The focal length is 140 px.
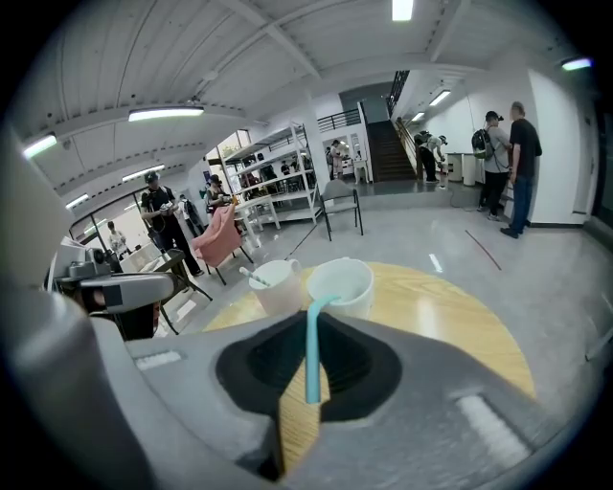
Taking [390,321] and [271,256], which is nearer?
[390,321]

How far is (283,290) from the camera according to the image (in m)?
0.239

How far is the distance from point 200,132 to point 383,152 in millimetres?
5858

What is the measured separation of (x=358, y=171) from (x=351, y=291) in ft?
17.511

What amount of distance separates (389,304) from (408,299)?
0.039m

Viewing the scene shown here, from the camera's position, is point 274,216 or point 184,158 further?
point 184,158

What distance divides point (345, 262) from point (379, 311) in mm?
109

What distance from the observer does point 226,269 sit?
2.154 m

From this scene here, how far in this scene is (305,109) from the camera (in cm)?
227.9

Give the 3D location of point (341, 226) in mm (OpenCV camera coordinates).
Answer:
(573, -280, 2514)

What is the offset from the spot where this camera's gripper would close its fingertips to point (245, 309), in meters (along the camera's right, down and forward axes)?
(-0.148, 0.112, 0.213)

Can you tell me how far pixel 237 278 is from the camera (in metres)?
1.862

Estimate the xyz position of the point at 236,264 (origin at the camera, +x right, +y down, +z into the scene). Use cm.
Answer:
(-119.2, 36.9, 221.2)

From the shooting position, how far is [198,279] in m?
2.068

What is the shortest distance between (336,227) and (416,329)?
2.396 metres

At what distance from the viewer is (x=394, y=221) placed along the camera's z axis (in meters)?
2.192

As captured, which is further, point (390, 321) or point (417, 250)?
point (417, 250)

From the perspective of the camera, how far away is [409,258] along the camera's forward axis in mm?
1376

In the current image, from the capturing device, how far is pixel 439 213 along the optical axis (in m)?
2.028

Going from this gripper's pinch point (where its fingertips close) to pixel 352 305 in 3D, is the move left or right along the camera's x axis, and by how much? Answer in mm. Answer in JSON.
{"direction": "right", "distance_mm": 62}

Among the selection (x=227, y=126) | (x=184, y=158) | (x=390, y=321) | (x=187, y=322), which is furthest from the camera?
(x=184, y=158)

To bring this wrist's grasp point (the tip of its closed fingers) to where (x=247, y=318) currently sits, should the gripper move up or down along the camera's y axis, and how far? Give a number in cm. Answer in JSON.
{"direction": "down", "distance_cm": 12.2}

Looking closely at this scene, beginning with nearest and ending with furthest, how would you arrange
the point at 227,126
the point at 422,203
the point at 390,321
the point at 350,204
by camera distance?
1. the point at 390,321
2. the point at 350,204
3. the point at 422,203
4. the point at 227,126

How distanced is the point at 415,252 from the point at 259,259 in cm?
212.8

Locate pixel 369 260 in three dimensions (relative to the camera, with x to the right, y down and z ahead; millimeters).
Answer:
(665, 207, 1527)

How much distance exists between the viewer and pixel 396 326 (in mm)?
194

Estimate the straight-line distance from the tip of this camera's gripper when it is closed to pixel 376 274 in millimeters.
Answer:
261
